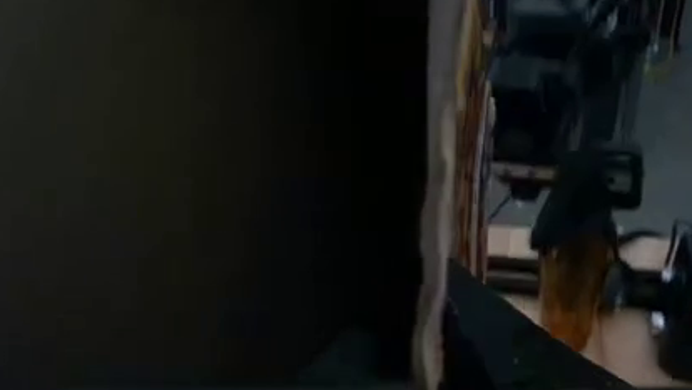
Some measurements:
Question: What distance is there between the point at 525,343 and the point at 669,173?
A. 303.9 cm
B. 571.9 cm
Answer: A.

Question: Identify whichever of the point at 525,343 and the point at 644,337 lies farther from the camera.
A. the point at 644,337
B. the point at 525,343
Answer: A.

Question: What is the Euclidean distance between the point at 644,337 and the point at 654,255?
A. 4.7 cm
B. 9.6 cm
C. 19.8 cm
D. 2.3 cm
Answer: C.

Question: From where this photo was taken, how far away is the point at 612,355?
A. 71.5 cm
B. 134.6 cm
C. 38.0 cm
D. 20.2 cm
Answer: A.

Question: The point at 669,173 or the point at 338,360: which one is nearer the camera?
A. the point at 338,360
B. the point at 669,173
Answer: A.

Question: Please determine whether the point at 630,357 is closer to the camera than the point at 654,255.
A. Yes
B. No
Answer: A.

